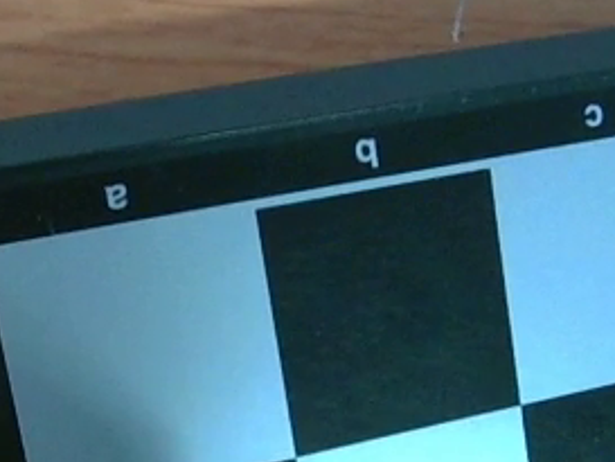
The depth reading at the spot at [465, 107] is 5 in.
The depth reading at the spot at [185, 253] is 4 in.
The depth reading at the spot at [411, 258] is 5 in.
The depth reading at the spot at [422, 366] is 5 in.
